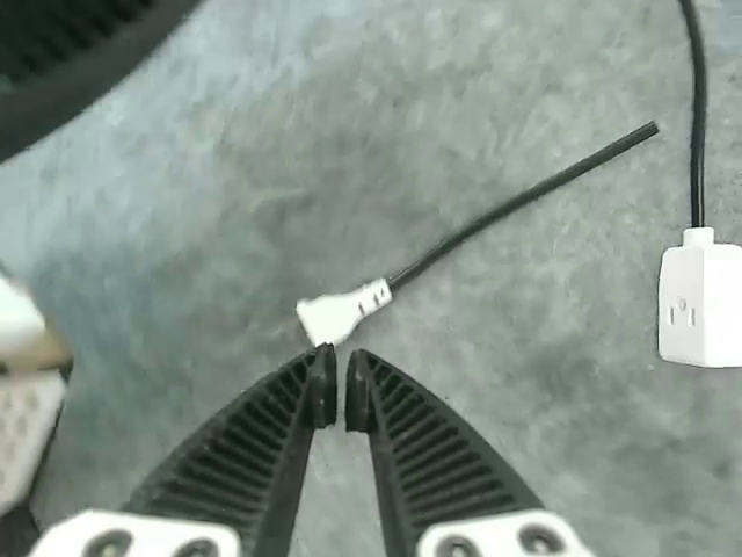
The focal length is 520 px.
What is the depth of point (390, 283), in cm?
22.7
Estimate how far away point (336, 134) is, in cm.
22.6
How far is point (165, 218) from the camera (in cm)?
22.2
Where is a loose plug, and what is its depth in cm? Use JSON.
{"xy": [339, 315], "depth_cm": 21.7}
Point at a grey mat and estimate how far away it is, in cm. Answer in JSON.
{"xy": [487, 396], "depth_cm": 23.0}
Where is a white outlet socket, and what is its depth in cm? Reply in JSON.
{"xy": [698, 304], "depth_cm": 21.1}
